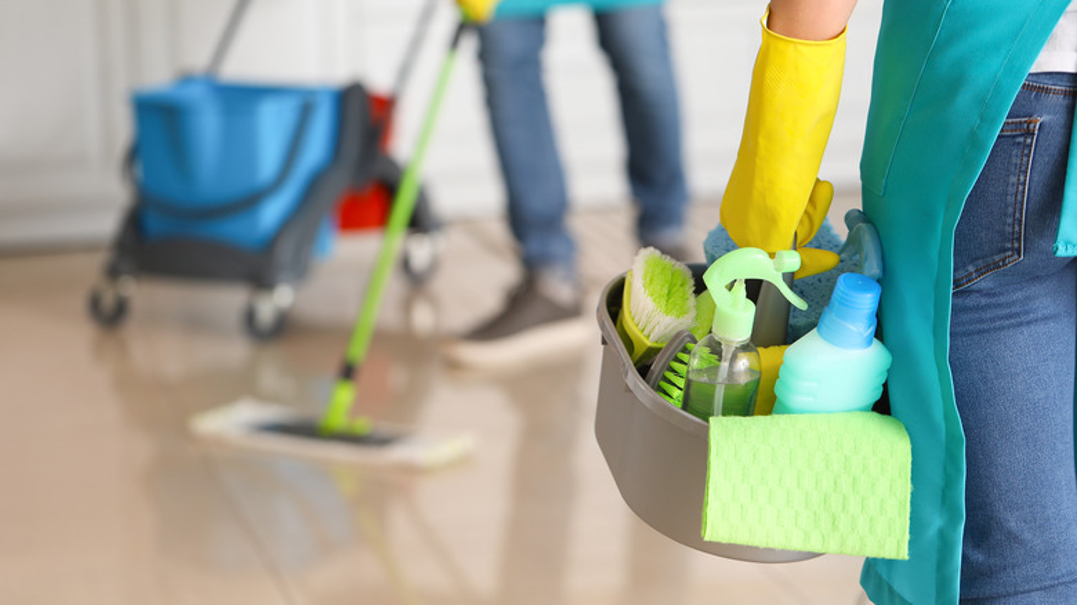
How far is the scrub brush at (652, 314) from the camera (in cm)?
200.6
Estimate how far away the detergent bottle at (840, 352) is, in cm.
191.4
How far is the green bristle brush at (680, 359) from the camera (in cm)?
194.2
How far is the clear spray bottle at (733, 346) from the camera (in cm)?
192.2
